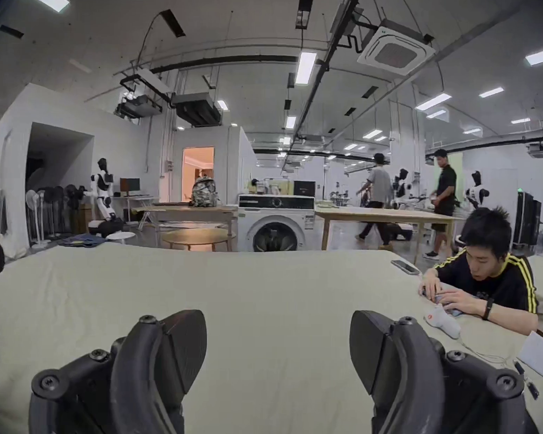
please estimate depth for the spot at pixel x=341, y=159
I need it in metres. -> ~7.92 metres
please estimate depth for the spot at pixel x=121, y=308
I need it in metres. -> ~0.40 metres
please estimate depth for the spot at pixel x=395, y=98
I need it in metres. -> ~5.31 metres
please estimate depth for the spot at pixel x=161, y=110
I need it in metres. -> ~5.17 metres
